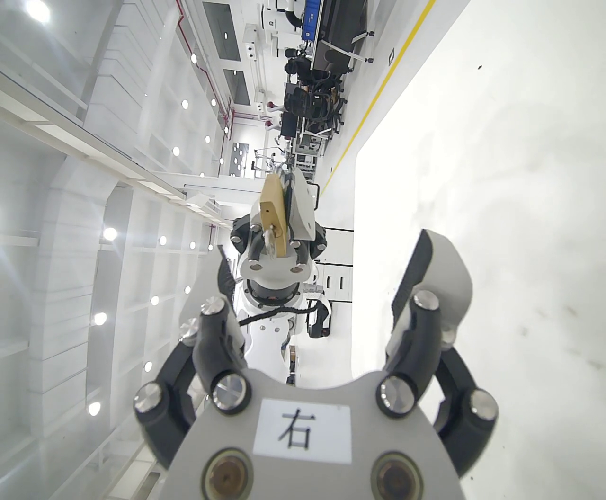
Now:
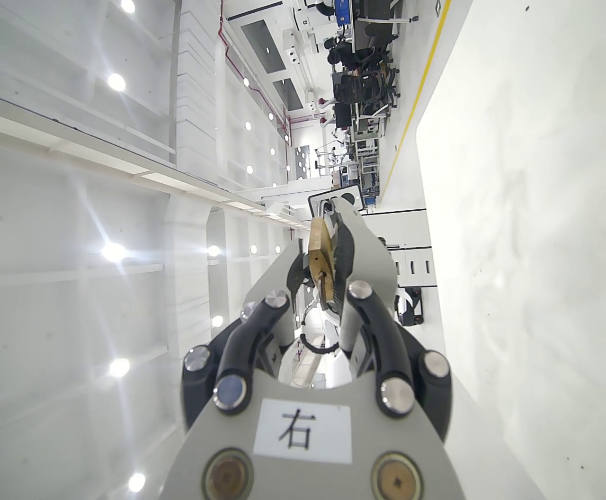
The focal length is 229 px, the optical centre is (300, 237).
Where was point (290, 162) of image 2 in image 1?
[225, 155]
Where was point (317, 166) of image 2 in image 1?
[253, 167]
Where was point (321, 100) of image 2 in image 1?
[270, 104]
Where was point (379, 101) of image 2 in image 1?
[325, 123]
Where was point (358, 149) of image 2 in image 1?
[296, 162]
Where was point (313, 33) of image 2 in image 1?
[276, 37]
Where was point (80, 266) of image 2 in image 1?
out of view
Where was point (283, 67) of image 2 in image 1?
[238, 58]
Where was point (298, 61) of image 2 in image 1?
[255, 58]
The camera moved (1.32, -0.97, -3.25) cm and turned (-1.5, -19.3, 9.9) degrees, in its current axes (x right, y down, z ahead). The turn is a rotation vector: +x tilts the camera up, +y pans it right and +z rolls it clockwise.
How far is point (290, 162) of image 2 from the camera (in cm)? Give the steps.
In image 1: (225, 155)
Lens distortion: small
Corrected for the turn = (225, 155) rotated by (1.5, 19.3, -9.9) degrees = (291, 160)
Parallax in y = 160 - 162 = -2 px, too small to triangulate
Estimated depth ≈ 813.0 cm
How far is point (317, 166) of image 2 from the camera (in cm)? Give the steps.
In image 1: (253, 167)
Lens distortion: small
Corrected for the turn = (253, 167) rotated by (1.5, 19.3, -9.9) degrees = (319, 164)
Parallax in x = 319 - 317 = 2 px, too small to triangulate
Estimated depth ≈ 751.3 cm
